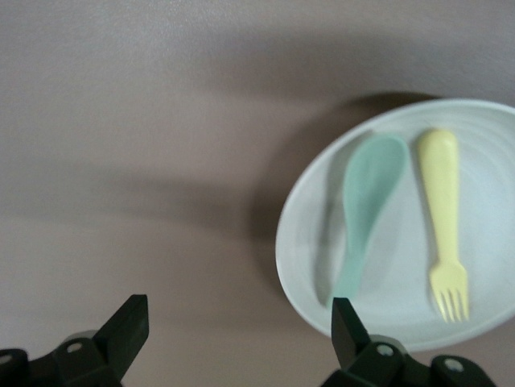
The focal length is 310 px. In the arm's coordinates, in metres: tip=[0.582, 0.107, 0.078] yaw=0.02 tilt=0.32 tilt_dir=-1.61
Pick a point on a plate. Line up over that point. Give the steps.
Plate: at (394, 302)
Spot straight below the gripper: (248, 233)
Error right in the image ≈ 0.124 m
Error up in the image ≈ -0.069 m
Image right, in the arm's axes = (cos(yaw), sin(yaw)) = (cos(0.02), sin(0.02)) = (1.000, 0.020)
Image up, in the arm's axes = (-sin(yaw), cos(yaw)) = (-0.020, 1.000)
Move = error right × image right + error up × image up = 0.124 × (1.000, 0.020) + (-0.069) × (-0.020, 1.000) = (0.125, -0.067) m
New position = tip + move = (0.582, 0.107) + (0.125, -0.067) = (0.707, 0.040) m
Length of the move = √(0.125² + (-0.067)²) = 0.142 m
Lined up before moving (within 0.02 m)? 0.142 ≥ 0.02, so no
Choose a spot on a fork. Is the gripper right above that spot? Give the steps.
Fork: at (437, 144)
Spot straight below the gripper: (248, 233)
Error right in the image ≈ 0.126 m
Error up in the image ≈ 0.070 m
Image right, in the arm's axes = (cos(yaw), sin(yaw)) = (cos(0.02), sin(0.02)) = (1.000, 0.020)
Image up, in the arm's axes = (-sin(yaw), cos(yaw)) = (-0.020, 1.000)
Move = error right × image right + error up × image up = 0.126 × (1.000, 0.020) + 0.070 × (-0.020, 1.000) = (0.125, 0.073) m
New position = tip + move = (0.582, 0.107) + (0.125, 0.073) = (0.707, 0.180) m
Length of the move = √(0.125² + 0.073²) = 0.145 m
Lined up (within 0.02 m)? 0.145 ≥ 0.02, so no
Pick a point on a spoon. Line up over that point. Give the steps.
Spoon: at (376, 167)
Spot straight below the gripper: (248, 233)
Error right in the image ≈ 0.088 m
Error up in the image ≈ 0.056 m
Image right, in the arm's axes = (cos(yaw), sin(yaw)) = (cos(0.02), sin(0.02)) = (1.000, 0.020)
Image up, in the arm's axes = (-sin(yaw), cos(yaw)) = (-0.020, 1.000)
Move = error right × image right + error up × image up = 0.088 × (1.000, 0.020) + 0.056 × (-0.020, 1.000) = (0.087, 0.058) m
New position = tip + move = (0.582, 0.107) + (0.087, 0.058) = (0.669, 0.165) m
Length of the move = √(0.087² + 0.058²) = 0.105 m
Lined up before moving (within 0.02 m)? 0.105 ≥ 0.02, so no
